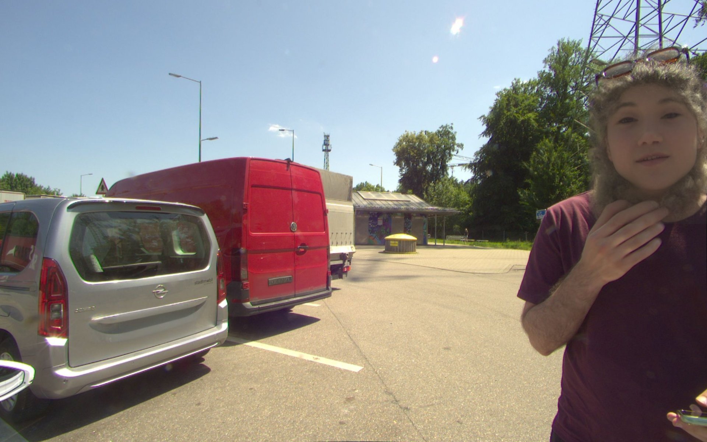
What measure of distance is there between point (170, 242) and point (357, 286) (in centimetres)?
623

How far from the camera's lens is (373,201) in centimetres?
2968

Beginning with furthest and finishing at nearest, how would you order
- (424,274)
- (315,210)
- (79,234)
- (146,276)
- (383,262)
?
(383,262) > (424,274) > (315,210) > (146,276) > (79,234)

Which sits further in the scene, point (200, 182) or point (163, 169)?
point (163, 169)

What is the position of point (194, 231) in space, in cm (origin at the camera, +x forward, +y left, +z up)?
(387, 170, -4)

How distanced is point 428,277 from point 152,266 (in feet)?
31.0

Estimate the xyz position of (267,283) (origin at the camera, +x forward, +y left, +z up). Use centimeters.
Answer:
(503, 121, -74)

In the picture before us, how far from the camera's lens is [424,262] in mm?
16903

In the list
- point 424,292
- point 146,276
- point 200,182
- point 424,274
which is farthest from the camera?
point 424,274

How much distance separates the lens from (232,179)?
16.6ft

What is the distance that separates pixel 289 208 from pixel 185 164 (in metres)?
1.90

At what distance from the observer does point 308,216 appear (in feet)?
19.1

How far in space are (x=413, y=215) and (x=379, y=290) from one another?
71.2 feet

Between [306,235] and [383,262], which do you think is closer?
[306,235]

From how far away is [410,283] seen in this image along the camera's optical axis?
10.5 meters

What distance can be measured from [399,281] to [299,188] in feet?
19.8

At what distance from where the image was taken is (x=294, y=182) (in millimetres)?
5604

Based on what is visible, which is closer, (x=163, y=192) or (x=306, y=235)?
(x=306, y=235)

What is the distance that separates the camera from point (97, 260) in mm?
3147

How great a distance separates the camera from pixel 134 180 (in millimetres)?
6935

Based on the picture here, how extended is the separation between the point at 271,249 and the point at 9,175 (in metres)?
87.4

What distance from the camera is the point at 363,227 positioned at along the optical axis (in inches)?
1150

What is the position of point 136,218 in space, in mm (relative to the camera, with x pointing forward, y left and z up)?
(3272, 1966, 80)
